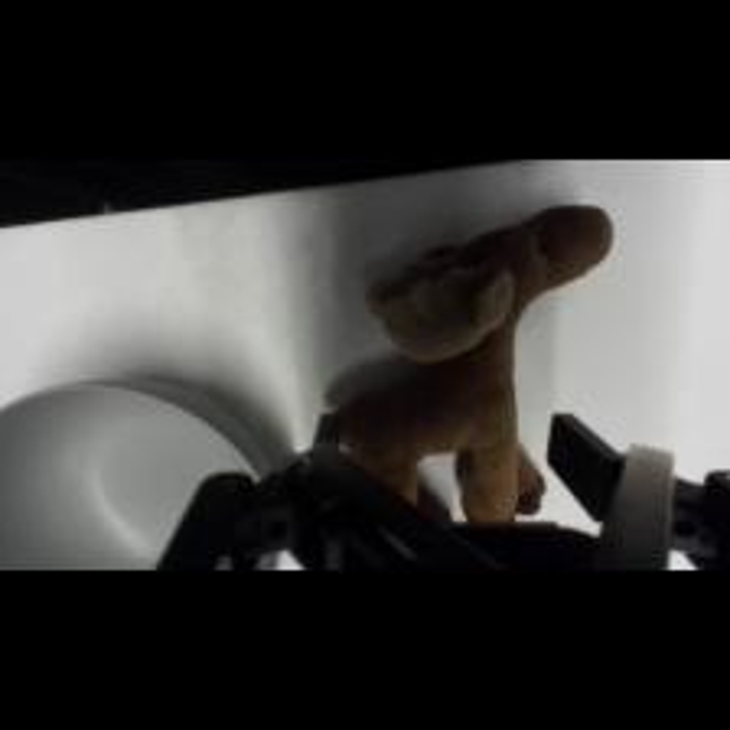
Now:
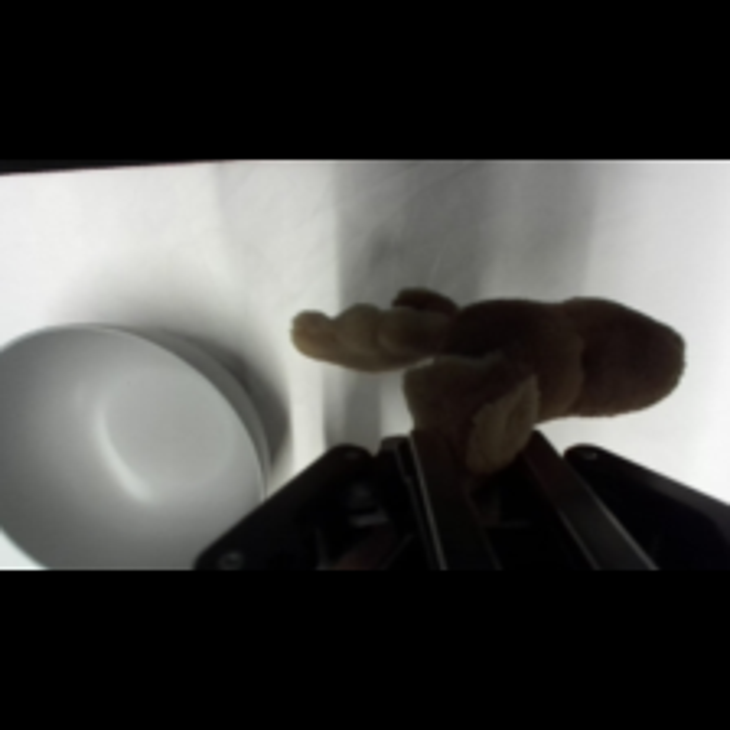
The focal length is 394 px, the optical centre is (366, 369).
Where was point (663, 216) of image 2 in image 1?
[642, 222]
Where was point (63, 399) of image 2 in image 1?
[53, 462]
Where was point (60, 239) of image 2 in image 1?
[35, 295]
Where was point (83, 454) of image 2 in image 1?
[78, 517]
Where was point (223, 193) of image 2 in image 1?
[207, 234]
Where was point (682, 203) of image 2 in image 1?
[658, 209]
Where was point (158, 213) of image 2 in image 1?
[140, 259]
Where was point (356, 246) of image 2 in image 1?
[349, 275]
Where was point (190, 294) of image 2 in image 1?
[181, 339]
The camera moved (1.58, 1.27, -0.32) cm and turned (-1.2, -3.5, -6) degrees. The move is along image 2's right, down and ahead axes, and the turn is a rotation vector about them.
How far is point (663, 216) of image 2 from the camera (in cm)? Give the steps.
Same point in image 1: (642, 222)
Lens distortion: small
With the camera's turn undone = (642, 222) rotated by (1.2, 3.5, 6) degrees = (697, 238)
Disparity in x = 697 - 663 = 34 px
Pixels from centre = 697 - 366 = 331 px
Depth = (focal length * move right - pixels from centre * move ahead) / disparity = (394 * 1.58 - 331 * (-0.32)) / 34 = (622.52 - (-105.92)) / 34 = 728.44 / 34 = 21.4 cm
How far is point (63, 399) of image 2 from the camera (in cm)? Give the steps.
Same point in image 1: (53, 462)
Lens distortion: small
With the camera's turn undone = (53, 462) rotated by (1.2, 3.5, 6) degrees = (84, 419)
Disparity in x = 84 - 63 = 21 px
Pixels from centre = 84 - 366 = -282 px
Depth = (focal length * move right - pixels from centre * move ahead) / disparity = (394 * 1.58 - (-282) * (-0.32)) / 21 = (622.52 - 90.24) / 21 = 532.28 / 21 = 25.3 cm
